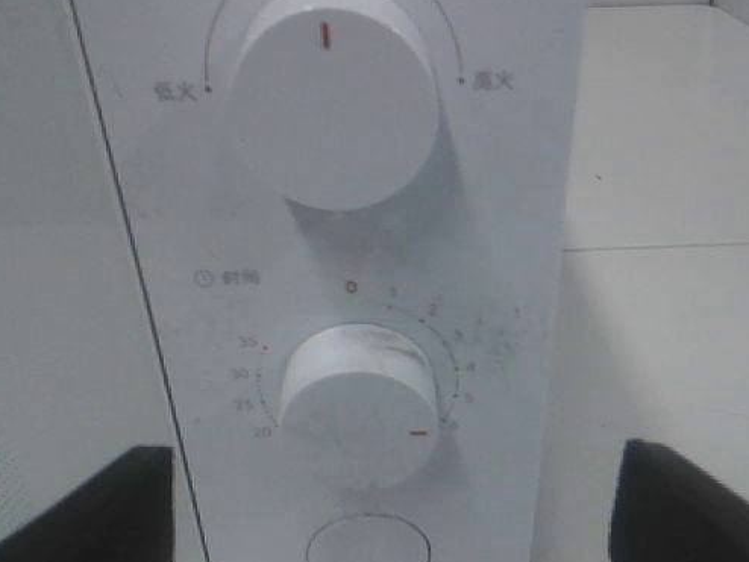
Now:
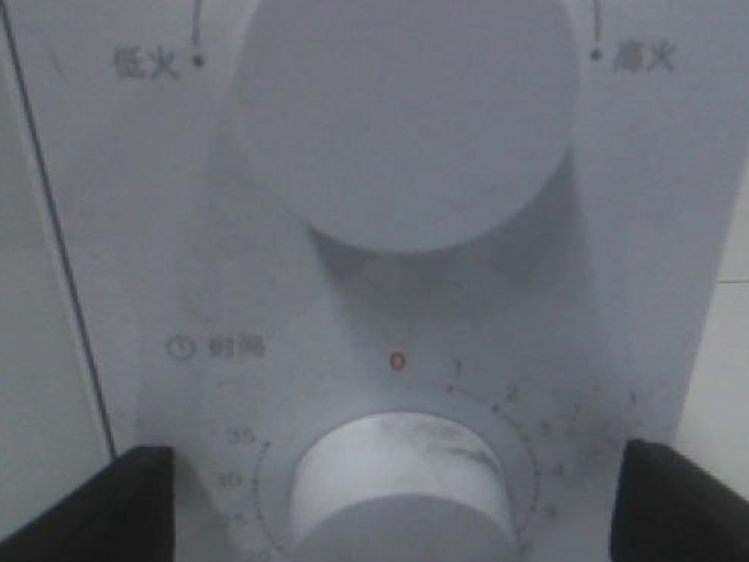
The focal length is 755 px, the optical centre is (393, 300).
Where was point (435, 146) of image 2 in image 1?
[351, 142]
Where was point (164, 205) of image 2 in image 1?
[190, 182]
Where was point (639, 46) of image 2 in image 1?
[488, 74]
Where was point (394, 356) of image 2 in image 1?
[349, 284]
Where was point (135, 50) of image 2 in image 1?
[168, 83]
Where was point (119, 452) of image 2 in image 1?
[163, 353]
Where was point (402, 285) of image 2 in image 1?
[349, 234]
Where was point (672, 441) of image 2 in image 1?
[547, 342]
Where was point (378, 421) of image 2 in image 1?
[339, 329]
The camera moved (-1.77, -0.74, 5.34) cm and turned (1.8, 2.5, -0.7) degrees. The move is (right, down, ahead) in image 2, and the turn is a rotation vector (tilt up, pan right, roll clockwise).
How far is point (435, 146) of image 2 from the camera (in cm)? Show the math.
Same point in image 1: (351, 142)
Lens distortion: small
Without the rotation = (351, 142) rotated by (-1.8, -2.5, 0.7) degrees = (320, 165)
Disparity in x = 320 - 435 = -115 px
Pixels from centre = 320 - 393 = -73 px
Depth = (focal length * move right - pixels from centre * move ahead) / disparity = (755 * (-1.77) - (-73) * 5.34) / (-115) = (-1336.35 - (-389.82)) / (-115) = -946.53 / (-115) = 8.2 cm
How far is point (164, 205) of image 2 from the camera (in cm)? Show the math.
Same point in image 1: (190, 182)
Lens distortion: small
Without the rotation = (190, 182) rotated by (-1.8, -2.5, 0.7) degrees = (157, 202)
Disparity in x = 157 - 164 = -7 px, too small to triangulate
Depth by eye ~ 10.3 cm
